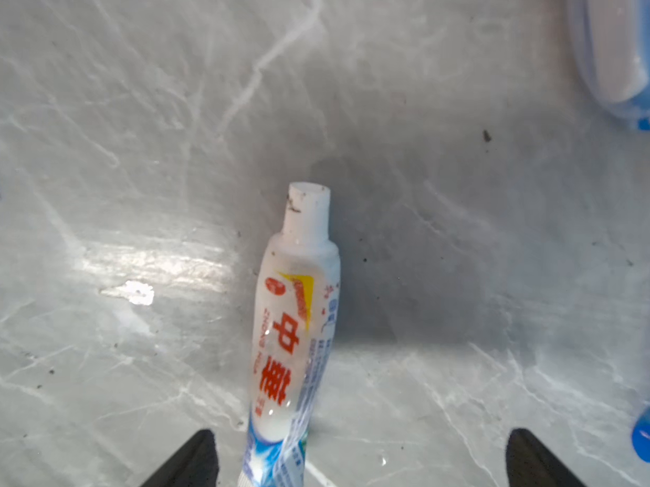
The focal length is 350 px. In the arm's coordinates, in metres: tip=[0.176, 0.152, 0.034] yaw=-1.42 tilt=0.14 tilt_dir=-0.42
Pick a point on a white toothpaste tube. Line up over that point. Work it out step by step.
White toothpaste tube: pixel (293, 332)
Where the gripper would land: (357, 373)
Gap right in the image ~ -0.019 m
Gap up in the image ~ 0.024 m
Image right, in the arm's axes = (cos(yaw), sin(yaw)) = (cos(-1.42), sin(-1.42)) = (0.150, -0.989)
Image up, in the arm's axes = (-sin(yaw), cos(yaw)) = (0.989, 0.150)
Move = gap right * image right + gap up * image up = -0.019 * (0.150, -0.989) + 0.024 * (0.989, 0.150) = (0.021, 0.022) m
Target = tip + move = (0.176, 0.152) + (0.021, 0.022) = (0.197, 0.174) m
Distance to move = sqrt(0.021**2 + 0.022**2) = 0.030 m
Lined up before moving (within 0.02 m)? 0.030 >= 0.02, so no
